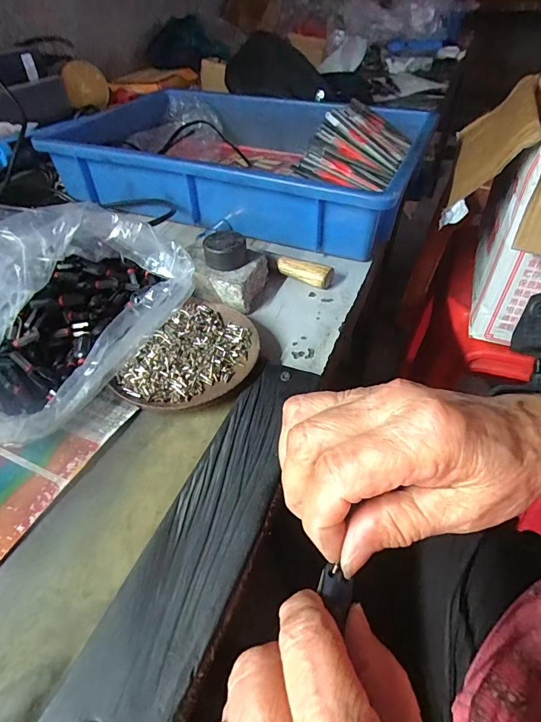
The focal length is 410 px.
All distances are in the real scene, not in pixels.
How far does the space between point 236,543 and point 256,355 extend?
0.14 metres

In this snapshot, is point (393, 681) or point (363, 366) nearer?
point (393, 681)

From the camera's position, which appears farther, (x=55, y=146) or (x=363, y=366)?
(x=363, y=366)

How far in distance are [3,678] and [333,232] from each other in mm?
396

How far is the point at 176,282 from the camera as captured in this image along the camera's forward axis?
355 millimetres

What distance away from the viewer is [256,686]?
4.94 inches

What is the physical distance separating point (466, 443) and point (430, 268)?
1165 millimetres

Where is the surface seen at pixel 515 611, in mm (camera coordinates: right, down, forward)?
(173, 177, 287)

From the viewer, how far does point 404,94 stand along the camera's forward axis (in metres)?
0.94

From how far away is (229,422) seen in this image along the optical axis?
0.27 meters

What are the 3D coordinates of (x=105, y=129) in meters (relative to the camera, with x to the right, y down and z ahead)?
(-0.219, -0.307, 0.538)

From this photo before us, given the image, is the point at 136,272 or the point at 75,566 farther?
the point at 136,272

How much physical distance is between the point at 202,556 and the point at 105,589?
51 mm

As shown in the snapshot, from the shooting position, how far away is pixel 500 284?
1.560ft

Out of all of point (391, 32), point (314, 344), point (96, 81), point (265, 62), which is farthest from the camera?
point (391, 32)

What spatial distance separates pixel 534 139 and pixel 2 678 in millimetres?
545

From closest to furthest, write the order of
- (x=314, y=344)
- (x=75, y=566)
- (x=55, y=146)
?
1. (x=75, y=566)
2. (x=314, y=344)
3. (x=55, y=146)

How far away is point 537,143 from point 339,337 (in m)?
0.27

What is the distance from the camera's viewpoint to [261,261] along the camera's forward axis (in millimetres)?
375

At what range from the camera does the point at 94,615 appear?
0.20 meters

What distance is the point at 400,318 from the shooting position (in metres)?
1.32

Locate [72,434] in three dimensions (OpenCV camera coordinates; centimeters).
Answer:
(-13.2, 4.9, 26.9)

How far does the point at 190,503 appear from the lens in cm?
22.8
